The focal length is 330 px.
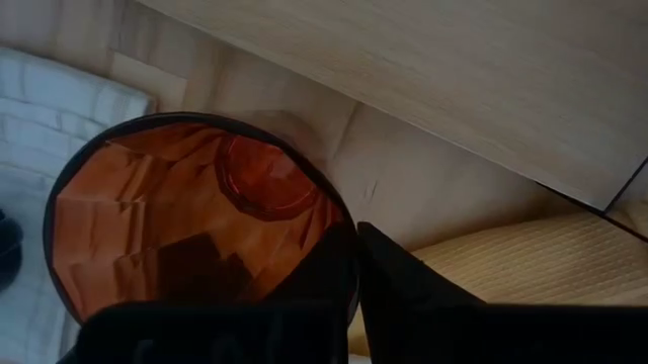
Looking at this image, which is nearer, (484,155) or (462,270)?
(484,155)

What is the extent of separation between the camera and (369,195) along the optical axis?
20.8 cm

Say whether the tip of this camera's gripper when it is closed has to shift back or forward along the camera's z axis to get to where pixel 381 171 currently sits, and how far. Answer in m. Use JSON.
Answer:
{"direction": "forward", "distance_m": 0.092}

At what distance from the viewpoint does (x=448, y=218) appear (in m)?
0.211

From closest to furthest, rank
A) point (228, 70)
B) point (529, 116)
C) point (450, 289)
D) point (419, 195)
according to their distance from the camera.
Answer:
point (450, 289) → point (529, 116) → point (228, 70) → point (419, 195)

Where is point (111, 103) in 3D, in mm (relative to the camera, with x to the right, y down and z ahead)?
(-115, -44, 174)

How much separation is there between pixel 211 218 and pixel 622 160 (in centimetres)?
19.5

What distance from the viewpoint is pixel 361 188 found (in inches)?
8.12

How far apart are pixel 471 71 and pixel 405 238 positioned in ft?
0.368

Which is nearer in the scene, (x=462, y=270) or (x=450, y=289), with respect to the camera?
(x=450, y=289)

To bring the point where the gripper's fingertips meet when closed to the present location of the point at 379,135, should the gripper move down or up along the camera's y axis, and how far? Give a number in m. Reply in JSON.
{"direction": "up", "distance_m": 0.048}

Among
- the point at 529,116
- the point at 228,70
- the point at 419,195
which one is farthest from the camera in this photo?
the point at 419,195

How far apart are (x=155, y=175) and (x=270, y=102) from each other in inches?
3.15

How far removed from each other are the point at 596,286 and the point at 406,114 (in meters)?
0.134

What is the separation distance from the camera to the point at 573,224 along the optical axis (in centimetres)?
17.6

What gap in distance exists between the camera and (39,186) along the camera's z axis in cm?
18.7

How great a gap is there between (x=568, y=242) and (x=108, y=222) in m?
0.221

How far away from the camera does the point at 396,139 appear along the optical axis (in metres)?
0.193

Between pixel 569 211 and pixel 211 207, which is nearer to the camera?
pixel 211 207

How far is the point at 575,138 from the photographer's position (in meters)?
0.154

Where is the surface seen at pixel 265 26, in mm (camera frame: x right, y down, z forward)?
(-26, -67, 139)

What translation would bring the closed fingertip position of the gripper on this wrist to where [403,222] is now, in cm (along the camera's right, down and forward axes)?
(4.0, 0.6, 10.4)

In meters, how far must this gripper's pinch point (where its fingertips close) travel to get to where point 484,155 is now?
0.087

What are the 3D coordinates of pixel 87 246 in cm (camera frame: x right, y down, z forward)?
(-8.7, 2.2, 11.9)

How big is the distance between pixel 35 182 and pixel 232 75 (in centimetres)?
12.9

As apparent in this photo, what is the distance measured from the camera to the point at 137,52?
178 mm

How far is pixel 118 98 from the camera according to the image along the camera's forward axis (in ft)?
0.569
